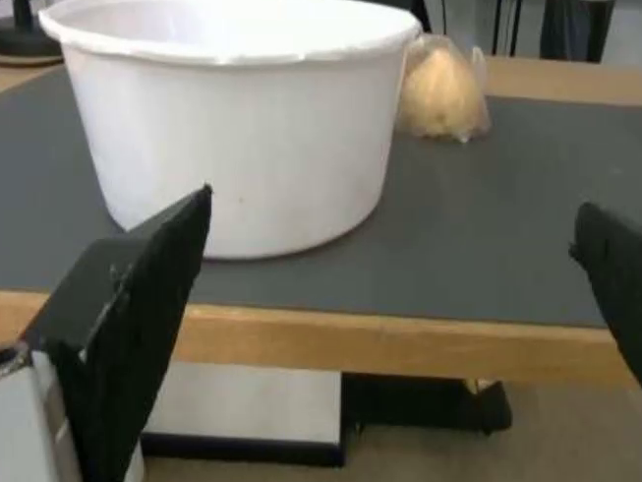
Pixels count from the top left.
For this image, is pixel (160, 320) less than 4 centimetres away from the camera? No
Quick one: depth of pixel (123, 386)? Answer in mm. 90 millimetres.
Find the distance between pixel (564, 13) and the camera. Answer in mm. About 2045 millimetres.
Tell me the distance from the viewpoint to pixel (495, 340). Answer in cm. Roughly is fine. I'd say 23 centimetres.
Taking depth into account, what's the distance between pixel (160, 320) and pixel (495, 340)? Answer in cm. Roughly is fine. Straight line: 17 centimetres.
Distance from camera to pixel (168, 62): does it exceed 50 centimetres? No
